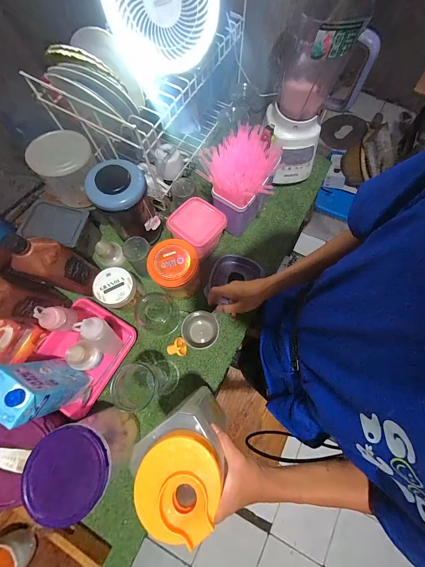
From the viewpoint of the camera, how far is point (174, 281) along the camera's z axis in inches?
20.31

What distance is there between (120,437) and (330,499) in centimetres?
43.3

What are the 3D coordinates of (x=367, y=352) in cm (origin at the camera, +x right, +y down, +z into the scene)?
(15.4, 6.7, 24.1)

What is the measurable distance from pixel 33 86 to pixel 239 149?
40.5 centimetres

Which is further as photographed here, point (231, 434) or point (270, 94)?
point (231, 434)

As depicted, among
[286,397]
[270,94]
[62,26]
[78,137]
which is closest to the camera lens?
[286,397]

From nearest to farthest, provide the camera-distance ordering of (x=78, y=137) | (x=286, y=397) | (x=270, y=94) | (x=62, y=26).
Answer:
(x=286, y=397)
(x=78, y=137)
(x=270, y=94)
(x=62, y=26)

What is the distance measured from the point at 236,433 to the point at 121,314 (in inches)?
36.37

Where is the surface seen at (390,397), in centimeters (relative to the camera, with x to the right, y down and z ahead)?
(15.4, 9.7, 21.0)

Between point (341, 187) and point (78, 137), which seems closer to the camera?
point (78, 137)

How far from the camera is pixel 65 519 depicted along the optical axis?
40.9 centimetres

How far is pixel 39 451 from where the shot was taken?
436mm

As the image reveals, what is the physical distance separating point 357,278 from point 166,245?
37.7 centimetres

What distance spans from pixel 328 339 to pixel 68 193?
0.603 m

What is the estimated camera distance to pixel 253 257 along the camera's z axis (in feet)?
2.251

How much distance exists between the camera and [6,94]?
1345mm

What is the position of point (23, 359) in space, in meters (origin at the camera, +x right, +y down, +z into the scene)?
(-0.405, 0.160, 0.563)

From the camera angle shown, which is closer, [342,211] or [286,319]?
[286,319]

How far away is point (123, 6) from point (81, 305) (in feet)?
1.933

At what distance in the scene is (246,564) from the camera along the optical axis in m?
1.431

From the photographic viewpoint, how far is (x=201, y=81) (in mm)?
515

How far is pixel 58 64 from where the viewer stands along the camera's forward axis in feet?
1.258

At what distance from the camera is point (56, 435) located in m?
0.445
